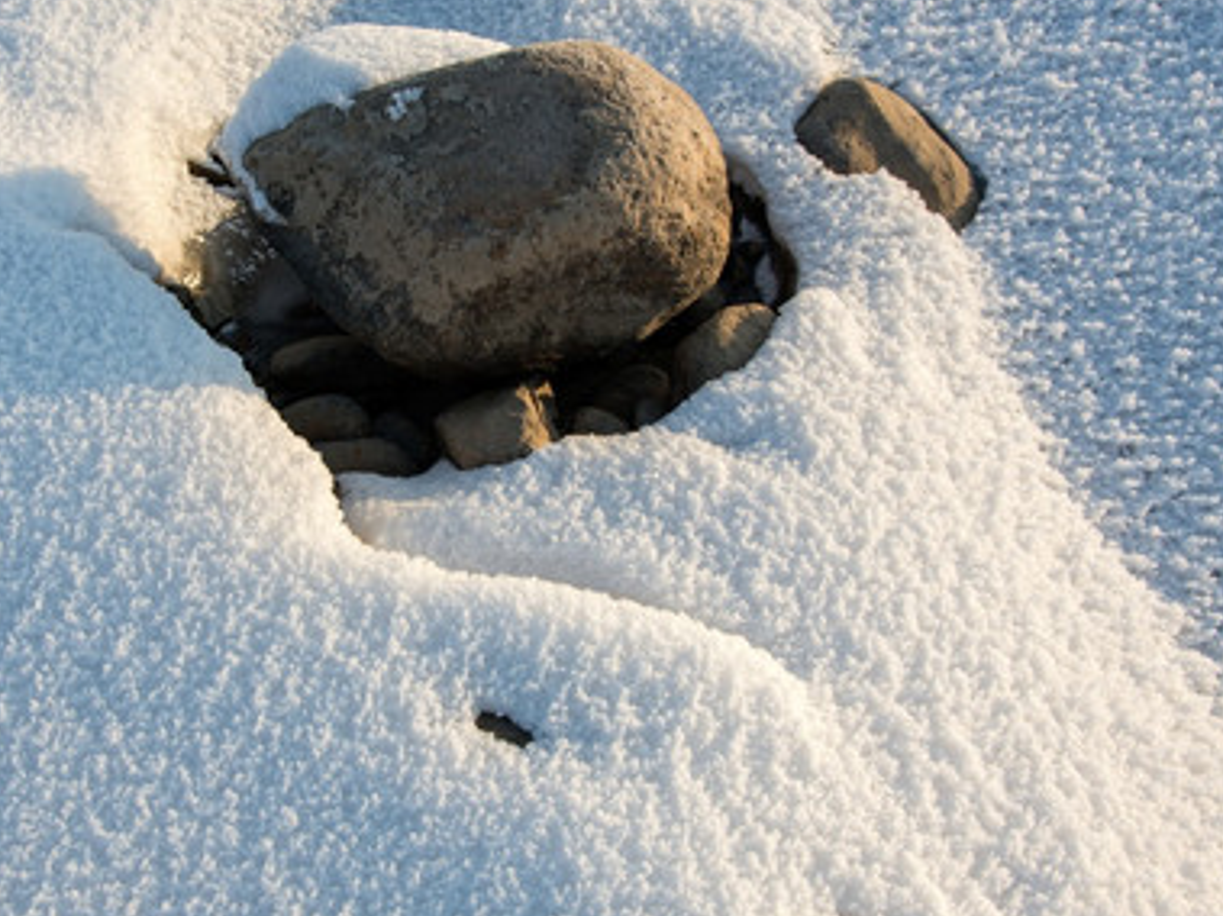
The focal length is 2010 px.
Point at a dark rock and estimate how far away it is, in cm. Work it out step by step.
Pixel: (505, 211)
Edge pixels: (272, 230), (724, 191)
Span in the image = sqrt((724 - 272)^2 + (230 - 191)^2) = 454 px
Physical span ≈ 32.5 cm
Distance from the camera = focal length * physical span / span in the image = 2010 * 32.5 / 454 = 143.9 cm
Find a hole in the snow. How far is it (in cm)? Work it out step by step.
Pixel: (472, 411)
Edge pixels: (221, 340), (763, 340)
Span in the image = 763 - 221 = 542 px
Physical span ≈ 40.6 cm
Distance from the camera = focal length * physical span / span in the image = 2010 * 40.6 / 542 = 150.6 cm
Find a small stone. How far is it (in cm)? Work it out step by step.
Pixel: (889, 146)
Edge pixels: (814, 101), (979, 198)
Span in the image = sqrt((979 - 814)^2 + (198 - 101)^2) = 191 px
Physical span ≈ 14.9 cm
Distance from the camera = focal length * physical span / span in the image = 2010 * 14.9 / 191 = 156.8 cm
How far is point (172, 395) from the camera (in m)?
1.384
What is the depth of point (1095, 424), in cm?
145.5
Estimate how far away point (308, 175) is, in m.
1.469
